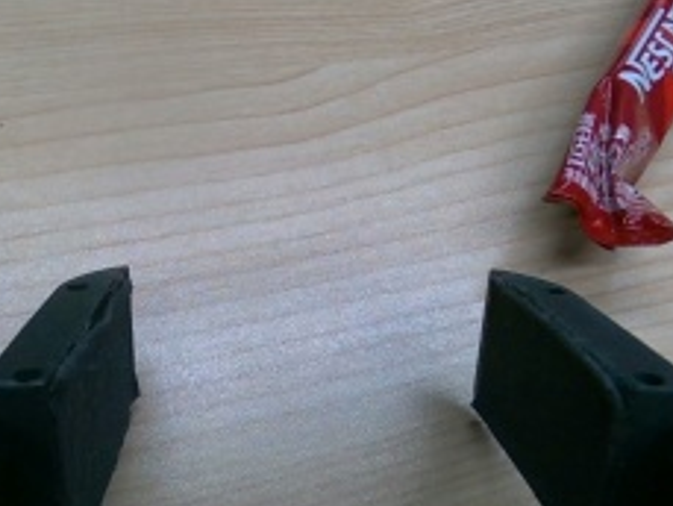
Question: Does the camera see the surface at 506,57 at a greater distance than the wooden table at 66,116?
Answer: yes

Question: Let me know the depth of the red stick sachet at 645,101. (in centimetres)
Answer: around 14.1 cm

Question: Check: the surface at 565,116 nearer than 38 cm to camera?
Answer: yes

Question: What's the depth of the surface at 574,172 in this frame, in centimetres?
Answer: around 12.6 cm

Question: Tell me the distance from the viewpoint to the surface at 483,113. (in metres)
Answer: around 0.155 m

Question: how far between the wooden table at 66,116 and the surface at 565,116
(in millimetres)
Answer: around 114 mm

